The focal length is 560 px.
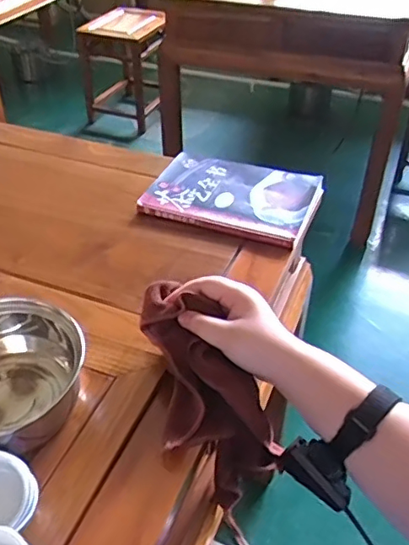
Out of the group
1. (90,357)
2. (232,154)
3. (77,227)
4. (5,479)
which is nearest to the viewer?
(5,479)

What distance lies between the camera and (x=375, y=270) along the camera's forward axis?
1865mm

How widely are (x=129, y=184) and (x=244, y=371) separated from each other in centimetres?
43.5

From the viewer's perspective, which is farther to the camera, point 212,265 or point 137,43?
point 137,43

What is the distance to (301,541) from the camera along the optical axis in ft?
4.074

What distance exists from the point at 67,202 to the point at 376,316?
1.197 metres

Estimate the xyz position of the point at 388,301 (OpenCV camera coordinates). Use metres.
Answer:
(0.579, 0.092, 1.793)

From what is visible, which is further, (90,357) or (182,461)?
(90,357)

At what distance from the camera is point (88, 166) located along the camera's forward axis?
0.932 metres

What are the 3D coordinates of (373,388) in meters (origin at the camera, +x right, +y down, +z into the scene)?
(0.157, 0.108, 0.534)

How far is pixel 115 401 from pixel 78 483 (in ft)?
0.287

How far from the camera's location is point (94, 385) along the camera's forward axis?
58.5 cm

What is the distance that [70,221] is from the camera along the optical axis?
2.682ft

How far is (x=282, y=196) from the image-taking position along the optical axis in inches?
32.62

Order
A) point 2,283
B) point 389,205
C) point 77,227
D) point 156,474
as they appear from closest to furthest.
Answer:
point 156,474 < point 2,283 < point 77,227 < point 389,205

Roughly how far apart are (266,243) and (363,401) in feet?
1.011

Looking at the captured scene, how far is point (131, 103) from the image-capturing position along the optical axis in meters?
2.746

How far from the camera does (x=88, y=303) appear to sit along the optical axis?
684 mm

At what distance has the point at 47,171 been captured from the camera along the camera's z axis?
0.926m

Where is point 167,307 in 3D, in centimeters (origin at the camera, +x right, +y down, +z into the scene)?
(-3.8, 3.6, 58.1)

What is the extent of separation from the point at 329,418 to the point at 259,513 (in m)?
0.841

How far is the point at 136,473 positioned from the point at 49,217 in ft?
1.447

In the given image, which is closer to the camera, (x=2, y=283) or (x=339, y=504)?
(x=339, y=504)
